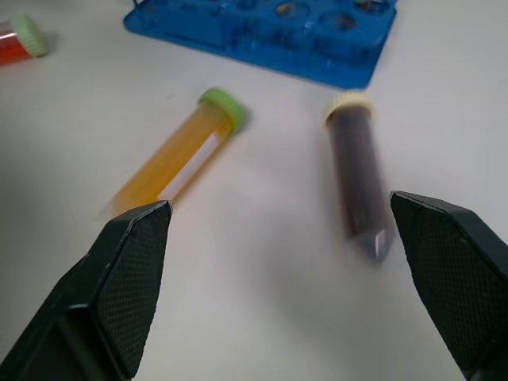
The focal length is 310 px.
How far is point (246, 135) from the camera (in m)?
0.238
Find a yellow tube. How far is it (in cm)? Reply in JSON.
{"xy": [179, 154], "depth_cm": 20.5}
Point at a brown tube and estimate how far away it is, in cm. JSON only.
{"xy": [356, 175], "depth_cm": 18.9}
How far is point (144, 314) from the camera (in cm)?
7.4
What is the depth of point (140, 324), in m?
0.073
